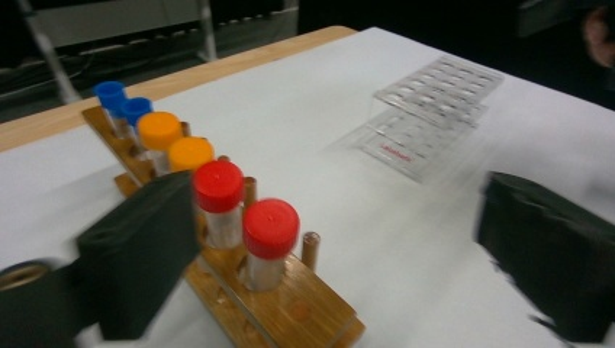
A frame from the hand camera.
Operator: To pick up the red cap near (270, 218), how wide is it across?
Robot: The physical width of the red cap near (270, 218) comes out to 0.8 in.
Operator: Could you tell me how far apart the red cap near (270, 218) and the wooden tube rack near (295, 315) really are?
Robot: A string stretched from the red cap near (270, 218) to the wooden tube rack near (295, 315) would measure 1.9 in.
